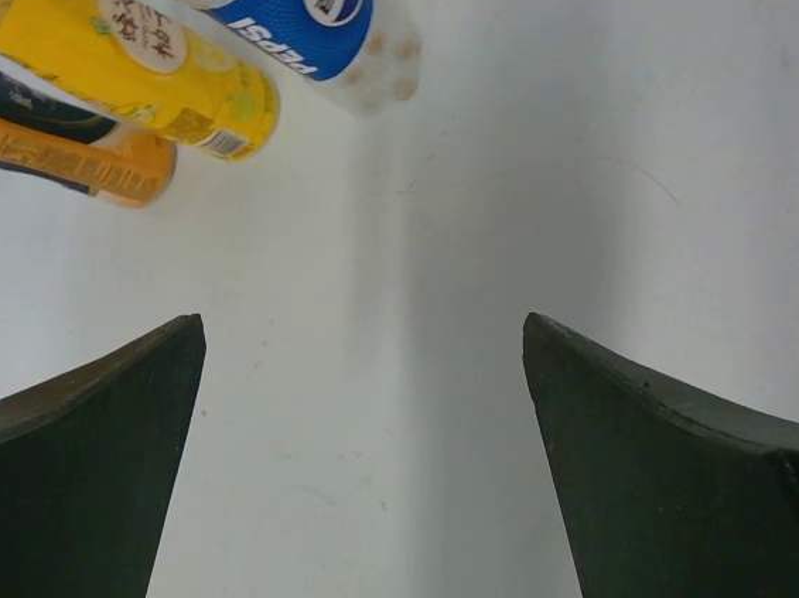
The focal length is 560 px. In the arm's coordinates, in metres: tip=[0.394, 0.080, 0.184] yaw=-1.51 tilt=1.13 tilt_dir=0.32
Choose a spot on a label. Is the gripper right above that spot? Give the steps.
Label: at (304, 12)
Going straight down, the gripper lands at: (513, 343)
Gap right in the picture ≈ -0.052 m
Gap up in the picture ≈ 0.137 m
Picture right, in the arm's axes = (cos(yaw), sin(yaw)) = (cos(-1.51), sin(-1.51)) = (0.061, -0.998)
Picture up, in the arm's axes = (-sin(yaw), cos(yaw)) = (0.998, 0.061)
Move = gap right × picture right + gap up × picture up = -0.052 × (0.061, -0.998) + 0.137 × (0.998, 0.061) = (0.134, 0.060) m
New position = tip + move = (0.394, 0.080) + (0.134, 0.060) = (0.528, 0.140) m
Distance to move = √(0.134² + 0.060²) = 0.147 m
Lined up (within 0.02 m)? 0.147 ≥ 0.02, so no
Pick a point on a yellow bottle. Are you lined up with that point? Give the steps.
Yellow bottle: at (84, 36)
Going straight down, the gripper lands at: (513, 343)
Gap right in the picture ≈ -0.155 m
Gap up in the picture ≈ 0.141 m
Picture right, in the arm's axes = (cos(yaw), sin(yaw)) = (cos(-1.51), sin(-1.51)) = (0.061, -0.998)
Picture up, in the arm's axes = (-sin(yaw), cos(yaw)) = (0.998, 0.061)
Move = gap right × picture right + gap up × picture up = -0.155 × (0.061, -0.998) + 0.141 × (0.998, 0.061) = (0.131, 0.163) m
New position = tip + move = (0.394, 0.080) + (0.131, 0.163) = (0.525, 0.243) m
Distance to move = √(0.131² + 0.163²) = 0.209 m
Lined up (within 0.02 m)? 0.209 ≥ 0.02, so no
